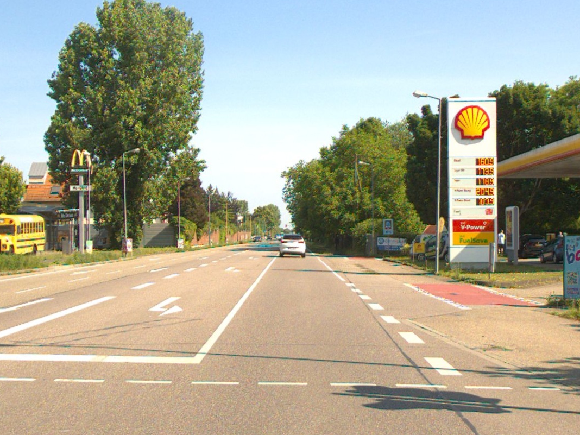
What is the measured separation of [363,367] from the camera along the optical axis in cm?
1019

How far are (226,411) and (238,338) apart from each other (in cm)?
540

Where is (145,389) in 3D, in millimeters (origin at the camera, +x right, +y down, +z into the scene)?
(-1428, 1623, 8704)

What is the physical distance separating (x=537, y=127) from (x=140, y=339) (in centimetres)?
5982

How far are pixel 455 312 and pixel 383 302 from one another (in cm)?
230

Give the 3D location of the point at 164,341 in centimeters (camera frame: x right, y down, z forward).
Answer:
(-179, 169, 1250)

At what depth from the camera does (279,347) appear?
11888 millimetres

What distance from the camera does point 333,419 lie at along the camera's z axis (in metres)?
7.32

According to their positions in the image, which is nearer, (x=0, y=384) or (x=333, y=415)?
(x=333, y=415)

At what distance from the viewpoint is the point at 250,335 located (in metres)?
13.3

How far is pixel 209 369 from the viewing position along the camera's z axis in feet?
32.7

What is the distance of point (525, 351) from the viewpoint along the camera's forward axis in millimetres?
11815

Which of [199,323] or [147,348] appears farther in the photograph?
[199,323]

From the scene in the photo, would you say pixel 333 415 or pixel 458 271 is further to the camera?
pixel 458 271

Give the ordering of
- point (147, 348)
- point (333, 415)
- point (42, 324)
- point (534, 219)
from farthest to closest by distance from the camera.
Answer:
1. point (534, 219)
2. point (42, 324)
3. point (147, 348)
4. point (333, 415)

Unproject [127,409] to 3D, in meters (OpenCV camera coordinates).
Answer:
(-1.42, 1.60, 7.69)

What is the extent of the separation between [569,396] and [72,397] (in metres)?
4.78

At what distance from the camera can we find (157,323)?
14.9 metres

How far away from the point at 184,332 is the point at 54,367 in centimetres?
379

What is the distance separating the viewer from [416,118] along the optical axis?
68.2m

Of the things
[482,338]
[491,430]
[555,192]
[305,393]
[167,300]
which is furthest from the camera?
[555,192]

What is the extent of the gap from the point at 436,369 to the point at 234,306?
8837 mm

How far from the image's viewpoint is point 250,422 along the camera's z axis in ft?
23.6
